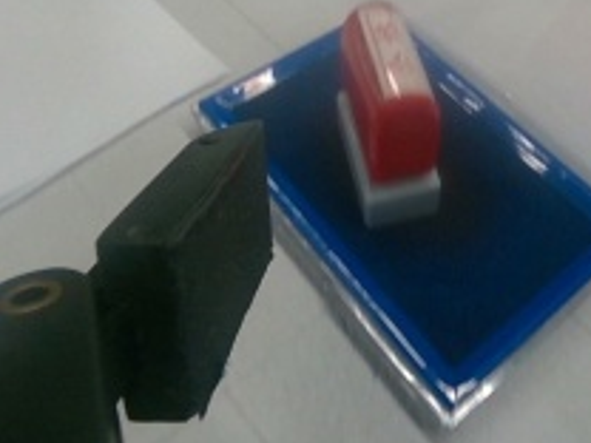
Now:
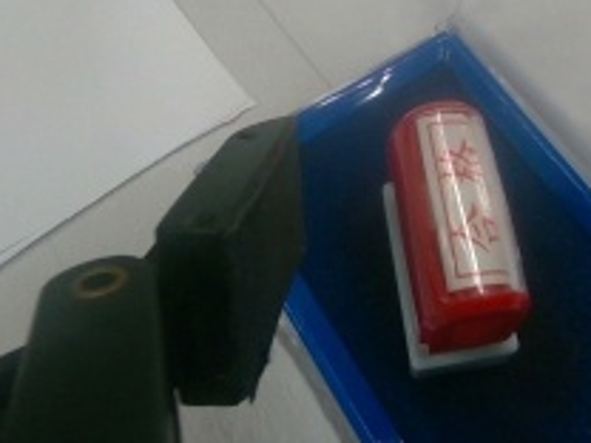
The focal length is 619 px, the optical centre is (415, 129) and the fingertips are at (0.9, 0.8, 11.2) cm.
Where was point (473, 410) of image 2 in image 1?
[415, 251]
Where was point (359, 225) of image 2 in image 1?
[321, 127]
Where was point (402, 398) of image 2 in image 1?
[362, 248]
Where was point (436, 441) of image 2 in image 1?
[393, 278]
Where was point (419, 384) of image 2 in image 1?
[375, 238]
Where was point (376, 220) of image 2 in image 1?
[333, 122]
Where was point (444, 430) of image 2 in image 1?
[397, 266]
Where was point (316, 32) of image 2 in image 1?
[274, 21]
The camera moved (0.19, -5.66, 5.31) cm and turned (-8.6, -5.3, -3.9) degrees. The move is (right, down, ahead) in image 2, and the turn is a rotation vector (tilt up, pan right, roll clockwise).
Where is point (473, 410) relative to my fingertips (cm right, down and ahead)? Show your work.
Match in image 1: (415, 251)
Lens distortion: small
Corrected for the turn = (415, 251) rotated by (8.6, 5.3, 3.9) degrees = (467, 159)
Parallax in y = 159 − 410 = -251 px
Pixels from centre = 159 − 129 = 30 px
Depth = (focal length × move down − pixels from centre × move ahead) / parallax = (619 × (-5.66) − 30 × 5.31) / (-251) = (-3503.54 − 159.3) / (-251) = -3662.84 / (-251) = 14.6 cm
Right of the camera = (x − centre x) × depth / focal length = (473 − 415) × 14.6 / 619 = 1.4 cm
Down from the camera = (y − centre y) × depth / focal length = (410 − 129) × 14.6 / 619 = 6.6 cm
Offset = (right, down, depth) − fingertips = (1.4, 6.6, 14.6) − (0.9, 0.8, 11.2) = (0.5, 5.8, 3.4) cm
Would the fingertips close on that exact spot? no
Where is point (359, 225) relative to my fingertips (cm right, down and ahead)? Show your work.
Match in image 1: (321, 127)
Lens distortion: small
Corrected for the turn = (321, 127) rotated by (8.6, 5.3, 3.9) degrees = (382, 29)
Parallax in y = 29 − 225 = -196 px
Pixels from centre = 29 − 129 = -100 px
Depth = (focal length × move down − pixels from centre × move ahead) / parallax = (619 × (-5.66) − (-100) × 5.31) / (-196) = (-3503.54 − (-531)) / (-196) = -2972.54 / (-196) = 15.2 cm
Right of the camera = (x − centre x) × depth / focal length = (359 − 415) × 15.2 / 619 = -1.4 cm
Down from the camera = (y − centre y) × depth / focal length = (225 − 129) × 15.2 / 619 = 2.4 cm
Offset = (right, down, depth) − fingertips = (-1.4, 2.4, 15.2) − (0.9, 0.8, 11.2) = (-2.3, 1.6, 4.0) cm
Would the fingertips close on that exact spot? no
